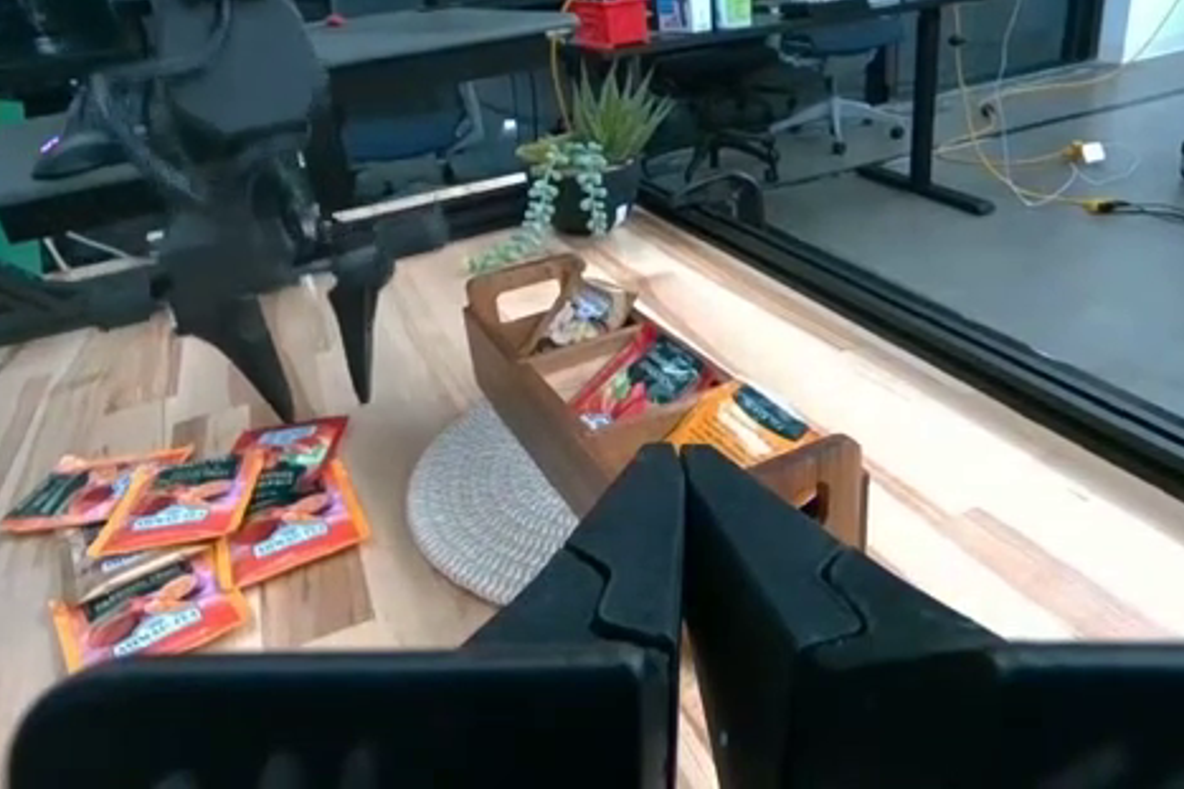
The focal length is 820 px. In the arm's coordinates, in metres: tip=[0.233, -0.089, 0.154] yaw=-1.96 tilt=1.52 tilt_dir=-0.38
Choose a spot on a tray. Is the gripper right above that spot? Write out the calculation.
Tray: at (647, 397)
Where the gripper would land: below the image
Gap right in the image ~ -0.011 m
Gap up in the image ~ 0.240 m
Image right, in the arm's axes = (cos(yaw), sin(yaw)) = (cos(-1.96), sin(-1.96)) = (-0.379, -0.925)
Image up, in the arm's axes = (-sin(yaw), cos(yaw)) = (0.925, -0.379)
Move = gap right * image right + gap up * image up = -0.011 * (-0.379, -0.925) + 0.240 * (0.925, -0.379) = (0.226, -0.081) m
Goal = tip + move = (0.233, -0.089) + (0.226, -0.081) = (0.459, -0.170) m
Length of the move = sqrt(0.226**2 + (-0.081)**2) = 0.240 m
Lined up (within 0.02 m)? 0.240 >= 0.02, so no
